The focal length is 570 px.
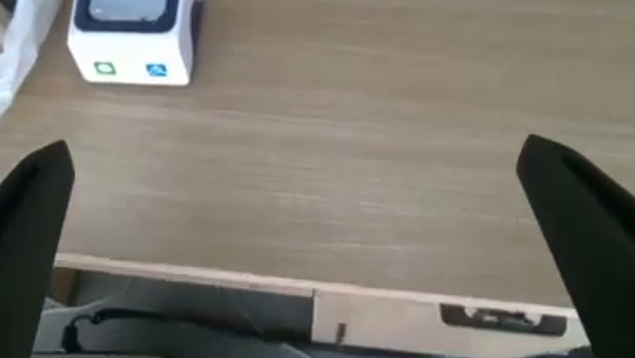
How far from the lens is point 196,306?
3.625ft

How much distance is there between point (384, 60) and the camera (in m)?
0.508

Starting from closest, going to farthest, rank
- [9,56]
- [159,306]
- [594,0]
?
[9,56] → [594,0] → [159,306]

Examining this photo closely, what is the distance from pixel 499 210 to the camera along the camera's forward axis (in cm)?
46.6

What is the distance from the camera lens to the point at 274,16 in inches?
20.36

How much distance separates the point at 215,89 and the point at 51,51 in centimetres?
15.6

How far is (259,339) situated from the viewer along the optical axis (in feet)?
3.653

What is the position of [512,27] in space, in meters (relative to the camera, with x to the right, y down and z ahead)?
(0.169, -0.133, 0.527)

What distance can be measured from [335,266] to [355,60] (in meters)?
0.183

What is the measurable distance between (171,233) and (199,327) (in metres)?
0.714

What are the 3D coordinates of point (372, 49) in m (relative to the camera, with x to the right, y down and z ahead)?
(0.047, -0.113, 0.510)

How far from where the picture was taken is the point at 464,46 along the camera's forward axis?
1.698ft

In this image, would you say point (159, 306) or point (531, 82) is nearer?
point (531, 82)

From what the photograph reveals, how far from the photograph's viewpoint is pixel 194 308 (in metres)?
1.103

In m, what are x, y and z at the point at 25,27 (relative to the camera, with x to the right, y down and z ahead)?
(-0.235, -0.123, 0.437)

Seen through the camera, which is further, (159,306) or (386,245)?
(159,306)

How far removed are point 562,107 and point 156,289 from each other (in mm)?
855

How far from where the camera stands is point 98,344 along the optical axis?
1061 mm

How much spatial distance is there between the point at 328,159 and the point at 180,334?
74.7cm

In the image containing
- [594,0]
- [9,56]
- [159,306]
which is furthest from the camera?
[159,306]

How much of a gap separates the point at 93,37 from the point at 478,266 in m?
0.348

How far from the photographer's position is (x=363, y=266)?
17.41 inches
